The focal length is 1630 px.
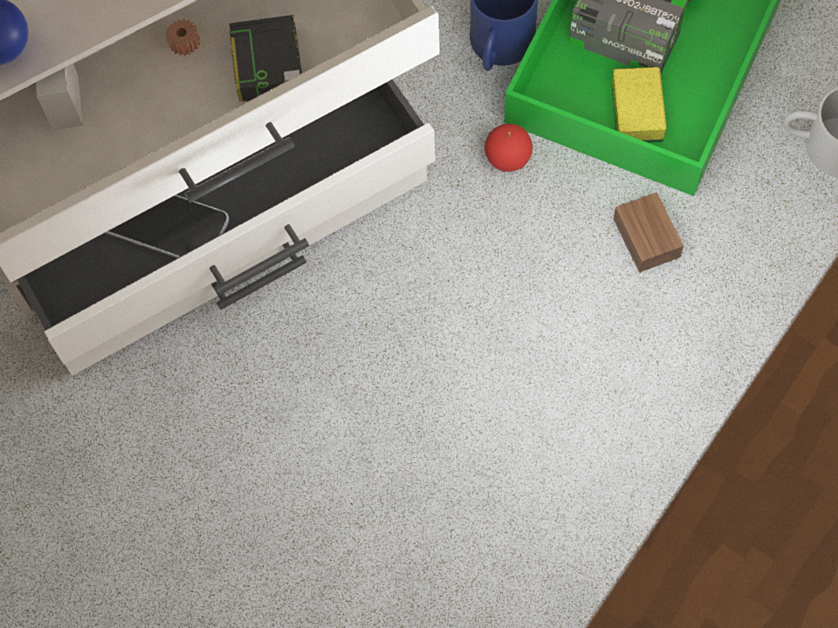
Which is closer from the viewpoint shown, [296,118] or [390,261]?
[296,118]

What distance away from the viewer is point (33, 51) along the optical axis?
1631mm

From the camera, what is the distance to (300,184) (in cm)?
196.1

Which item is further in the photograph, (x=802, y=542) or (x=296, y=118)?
(x=802, y=542)

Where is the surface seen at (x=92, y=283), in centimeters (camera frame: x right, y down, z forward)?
(-38.4, -3.6, 191.8)

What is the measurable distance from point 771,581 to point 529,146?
1108 mm

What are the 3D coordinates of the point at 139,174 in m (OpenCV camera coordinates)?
(-0.273, -0.136, 1.591)

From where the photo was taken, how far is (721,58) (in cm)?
212.6

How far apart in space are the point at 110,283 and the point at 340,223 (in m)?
0.29

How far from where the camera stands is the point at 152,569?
1885 mm

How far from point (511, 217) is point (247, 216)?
337 mm

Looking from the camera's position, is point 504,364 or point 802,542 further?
point 802,542

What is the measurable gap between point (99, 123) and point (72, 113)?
0.116 feet

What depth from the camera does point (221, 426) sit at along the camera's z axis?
1.95 meters

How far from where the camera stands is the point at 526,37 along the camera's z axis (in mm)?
2092

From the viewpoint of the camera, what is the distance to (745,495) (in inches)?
112.26

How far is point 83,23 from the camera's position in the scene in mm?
1643
